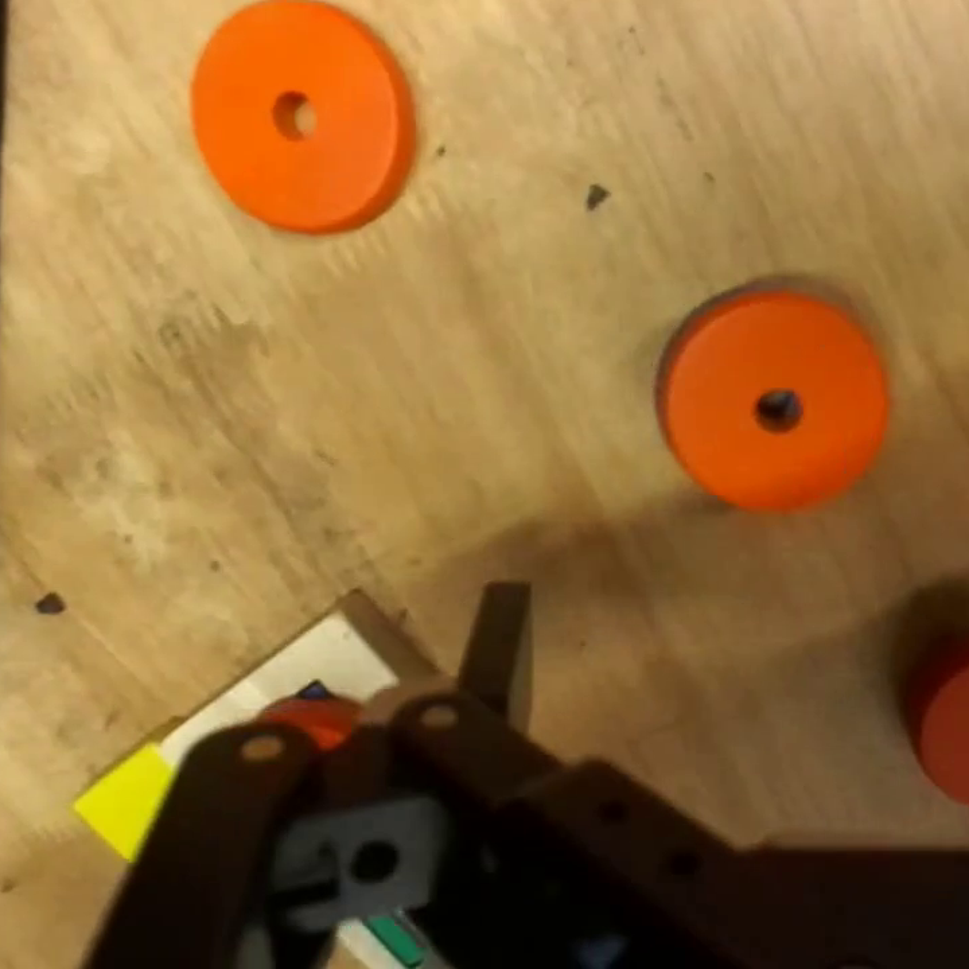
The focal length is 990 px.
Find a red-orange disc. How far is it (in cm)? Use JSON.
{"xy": [774, 401], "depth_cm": 16.4}
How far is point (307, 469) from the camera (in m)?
0.192
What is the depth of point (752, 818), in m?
0.206
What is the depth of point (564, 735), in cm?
20.5
